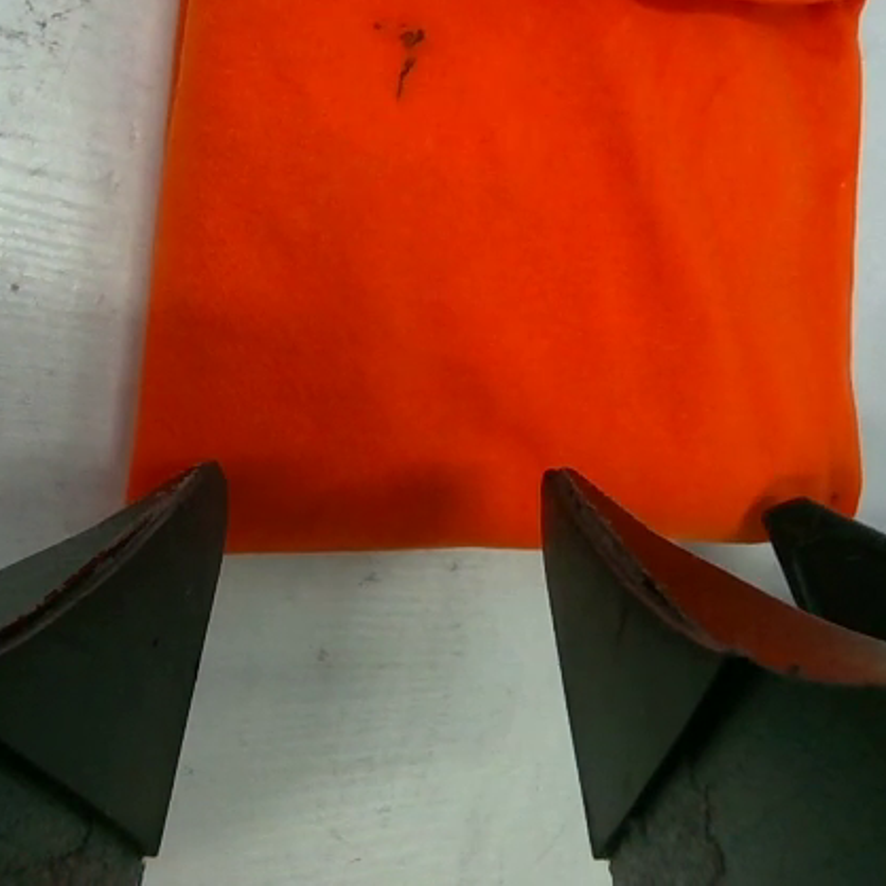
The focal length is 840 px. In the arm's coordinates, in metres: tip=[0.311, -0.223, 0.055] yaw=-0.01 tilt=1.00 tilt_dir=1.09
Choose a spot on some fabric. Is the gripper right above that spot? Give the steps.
Fabric: at (509, 208)
Spot straight below the gripper: (303, 462)
Offset right in the picture ≈ 0.051 m
Offset up in the picture ≈ 0.058 m
Picture right, in the arm's axes = (cos(yaw), sin(yaw)) = (cos(-0.01), sin(-0.01)) = (1.000, -0.010)
Picture up, in the arm's axes = (-sin(yaw), cos(yaw)) = (0.010, 1.000)
Move = offset right × picture right + offset up × picture up = 0.051 × (1.000, -0.010) + 0.058 × (0.010, 1.000) = (0.052, 0.057) m
New position = tip + move = (0.311, -0.223) + (0.052, 0.057) = (0.363, -0.166) m
Length of the move = √(0.052² + 0.057²) = 0.077 m
Lined up (within 0.02 m)? 0.077 ≥ 0.02, so no
